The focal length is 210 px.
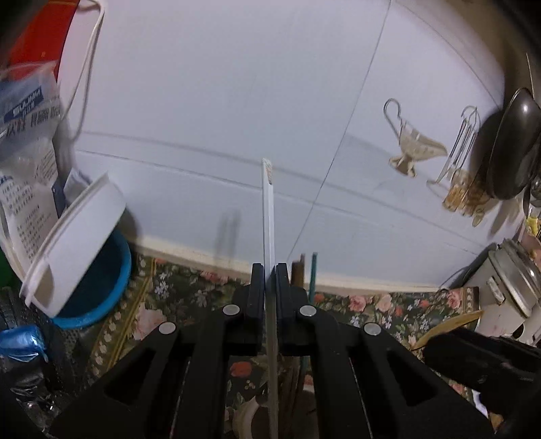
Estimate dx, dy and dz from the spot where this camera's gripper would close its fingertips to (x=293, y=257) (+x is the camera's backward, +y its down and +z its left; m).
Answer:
(-0.177, 0.025, -0.035)

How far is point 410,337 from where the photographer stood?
305 mm

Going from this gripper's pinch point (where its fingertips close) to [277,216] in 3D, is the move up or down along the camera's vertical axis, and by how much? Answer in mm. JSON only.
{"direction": "up", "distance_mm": 37}

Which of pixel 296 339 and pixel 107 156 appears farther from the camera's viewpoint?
pixel 107 156

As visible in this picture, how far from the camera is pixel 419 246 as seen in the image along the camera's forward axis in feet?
1.006

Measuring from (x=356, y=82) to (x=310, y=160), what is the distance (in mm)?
104

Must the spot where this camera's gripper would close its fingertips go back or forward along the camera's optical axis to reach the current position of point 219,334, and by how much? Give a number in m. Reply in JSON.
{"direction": "back", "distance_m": 0.066}

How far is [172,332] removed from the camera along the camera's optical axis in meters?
0.062

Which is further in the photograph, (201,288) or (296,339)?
(201,288)

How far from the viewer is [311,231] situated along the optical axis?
0.280 meters

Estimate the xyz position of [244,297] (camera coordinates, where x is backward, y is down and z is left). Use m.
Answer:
(-0.090, 0.037, 0.012)

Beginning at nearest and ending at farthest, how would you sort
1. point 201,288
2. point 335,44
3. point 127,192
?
point 335,44 → point 127,192 → point 201,288

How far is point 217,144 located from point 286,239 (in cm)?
15.5

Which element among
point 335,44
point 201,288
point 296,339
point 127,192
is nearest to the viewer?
point 296,339

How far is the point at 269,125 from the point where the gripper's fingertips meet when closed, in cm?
14.8

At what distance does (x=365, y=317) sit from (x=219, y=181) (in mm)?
339

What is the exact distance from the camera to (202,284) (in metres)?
0.297

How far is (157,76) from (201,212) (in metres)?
0.178

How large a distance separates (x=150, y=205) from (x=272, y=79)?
21.8 centimetres

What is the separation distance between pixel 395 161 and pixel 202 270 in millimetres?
312

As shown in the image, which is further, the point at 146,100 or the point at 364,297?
the point at 364,297

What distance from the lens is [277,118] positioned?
7.74 inches

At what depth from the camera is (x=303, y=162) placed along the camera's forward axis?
0.737 ft

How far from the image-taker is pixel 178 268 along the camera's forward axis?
293mm

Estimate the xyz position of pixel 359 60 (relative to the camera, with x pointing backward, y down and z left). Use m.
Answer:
(-0.156, -0.164, -0.092)

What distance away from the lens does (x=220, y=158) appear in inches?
8.66

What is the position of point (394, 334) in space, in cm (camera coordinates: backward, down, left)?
(-30.8, 22.9, -24.3)
